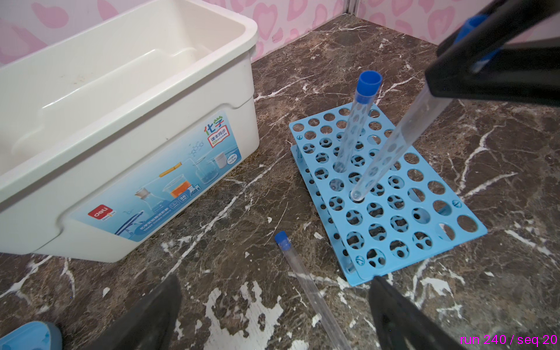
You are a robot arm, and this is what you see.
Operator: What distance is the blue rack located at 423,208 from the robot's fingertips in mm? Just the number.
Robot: 187
